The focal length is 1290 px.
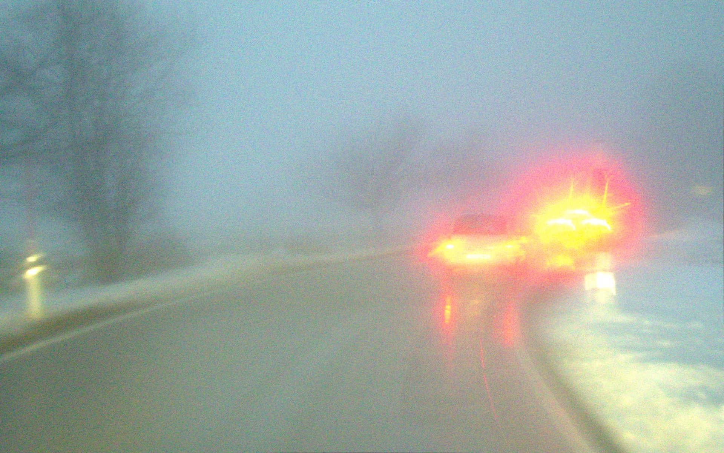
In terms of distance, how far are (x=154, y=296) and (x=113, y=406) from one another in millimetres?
10332

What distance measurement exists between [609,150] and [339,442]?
8.01 meters

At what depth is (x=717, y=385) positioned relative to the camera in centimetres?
969

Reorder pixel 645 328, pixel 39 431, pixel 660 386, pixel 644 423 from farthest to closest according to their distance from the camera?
pixel 645 328, pixel 660 386, pixel 644 423, pixel 39 431

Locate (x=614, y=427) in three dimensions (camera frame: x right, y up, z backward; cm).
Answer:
(182, -146, -926)

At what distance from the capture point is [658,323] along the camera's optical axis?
14942 mm

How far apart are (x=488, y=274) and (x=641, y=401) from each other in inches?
662

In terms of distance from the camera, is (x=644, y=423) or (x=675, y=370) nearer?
(x=644, y=423)

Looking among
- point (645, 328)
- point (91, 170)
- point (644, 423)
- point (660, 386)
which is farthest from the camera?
point (91, 170)

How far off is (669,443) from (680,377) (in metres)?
1.62

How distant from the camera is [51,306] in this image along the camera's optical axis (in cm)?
1617

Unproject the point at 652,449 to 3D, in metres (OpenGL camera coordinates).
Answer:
(1.89, -1.45, -8.32)

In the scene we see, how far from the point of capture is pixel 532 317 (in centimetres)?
1839

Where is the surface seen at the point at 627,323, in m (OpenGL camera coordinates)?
(3.11, -1.17, -15.00)

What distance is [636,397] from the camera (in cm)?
1012

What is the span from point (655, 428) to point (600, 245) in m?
6.70

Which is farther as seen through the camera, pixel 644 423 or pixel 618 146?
pixel 618 146

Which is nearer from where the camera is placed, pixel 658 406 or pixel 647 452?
pixel 647 452

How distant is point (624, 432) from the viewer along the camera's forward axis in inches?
357

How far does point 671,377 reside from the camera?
391 inches

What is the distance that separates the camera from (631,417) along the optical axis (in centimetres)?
948

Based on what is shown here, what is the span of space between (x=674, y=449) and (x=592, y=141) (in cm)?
772

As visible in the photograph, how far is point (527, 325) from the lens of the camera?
16737mm
